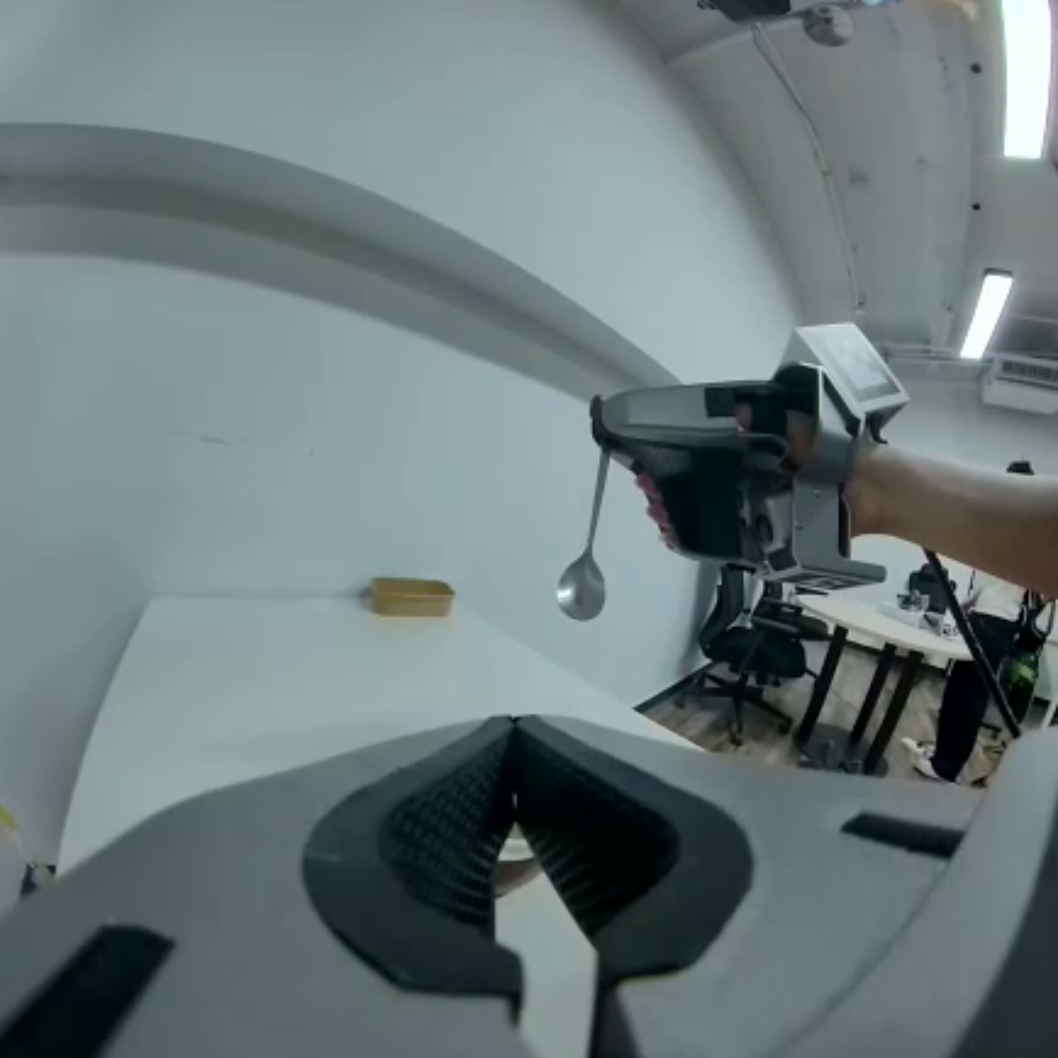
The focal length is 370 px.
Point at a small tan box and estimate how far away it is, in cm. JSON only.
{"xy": [418, 600], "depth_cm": 70.8}
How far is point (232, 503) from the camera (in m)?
0.589
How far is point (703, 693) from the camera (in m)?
2.137
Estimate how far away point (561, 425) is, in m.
1.081
